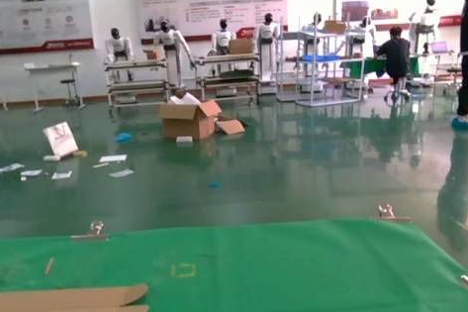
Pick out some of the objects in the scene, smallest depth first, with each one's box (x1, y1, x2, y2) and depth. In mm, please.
1. metal clamp: [378, 204, 411, 223], 801 mm
2. metal clamp: [71, 222, 109, 241], 812 mm
3. white paper bag: [44, 122, 79, 157], 4027 mm
4. open brown cardboard box: [159, 100, 221, 140], 4370 mm
5. white humanoid robot: [352, 16, 375, 57], 6591 mm
6. white humanoid robot: [153, 21, 195, 88], 6708 mm
7. white humanoid robot: [106, 28, 135, 82], 6787 mm
8. white humanoid robot: [253, 13, 280, 83], 6808 mm
9. white humanoid robot: [212, 19, 236, 55], 6814 mm
10. small white table: [24, 61, 81, 113], 6817 mm
11. black stool: [60, 78, 86, 109], 6988 mm

